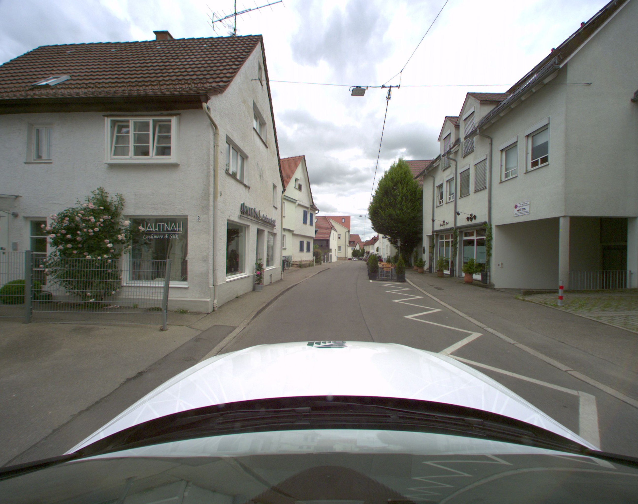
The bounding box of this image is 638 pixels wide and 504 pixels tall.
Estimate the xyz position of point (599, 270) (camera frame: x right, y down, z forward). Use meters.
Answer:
(13.13, 0.92, 11.37)

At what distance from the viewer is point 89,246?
5359mm

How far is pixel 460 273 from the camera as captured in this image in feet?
47.1

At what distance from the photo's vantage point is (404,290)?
10041 mm

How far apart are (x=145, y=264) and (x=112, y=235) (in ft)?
3.31

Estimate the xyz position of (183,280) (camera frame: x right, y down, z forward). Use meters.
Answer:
(-3.54, 0.75, 6.02)

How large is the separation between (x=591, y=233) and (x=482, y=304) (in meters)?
9.57

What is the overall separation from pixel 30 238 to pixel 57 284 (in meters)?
1.45

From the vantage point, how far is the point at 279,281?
12.1m

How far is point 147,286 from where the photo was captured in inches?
227

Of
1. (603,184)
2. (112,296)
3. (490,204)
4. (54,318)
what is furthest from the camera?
(490,204)

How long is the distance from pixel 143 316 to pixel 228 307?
1769 mm

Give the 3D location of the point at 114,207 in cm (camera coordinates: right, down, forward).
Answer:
(-515, -105, 587)

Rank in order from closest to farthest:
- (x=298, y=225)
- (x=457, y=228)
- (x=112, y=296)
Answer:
(x=112, y=296) < (x=457, y=228) < (x=298, y=225)

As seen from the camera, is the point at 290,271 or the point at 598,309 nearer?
the point at 598,309

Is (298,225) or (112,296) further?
(298,225)

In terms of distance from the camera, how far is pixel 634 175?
8148 millimetres

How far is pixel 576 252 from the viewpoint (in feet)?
37.4

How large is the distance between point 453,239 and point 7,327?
57.4 feet

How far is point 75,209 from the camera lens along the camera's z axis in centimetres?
589

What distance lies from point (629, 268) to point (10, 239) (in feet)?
61.6

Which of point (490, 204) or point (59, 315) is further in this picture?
point (490, 204)

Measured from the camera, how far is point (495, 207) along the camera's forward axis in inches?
448
